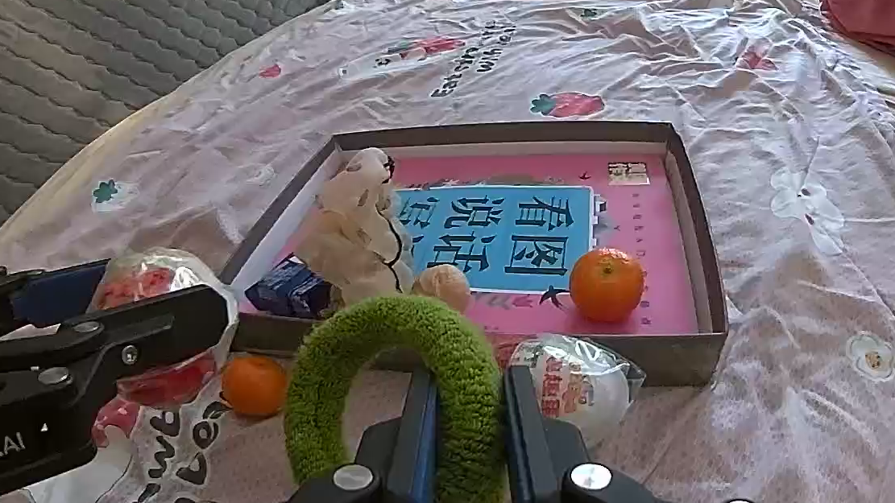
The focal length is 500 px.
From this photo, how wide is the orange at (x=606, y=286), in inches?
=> 1.5
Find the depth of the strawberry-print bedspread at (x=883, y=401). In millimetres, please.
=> 192
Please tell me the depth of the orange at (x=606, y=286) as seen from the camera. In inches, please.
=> 9.6
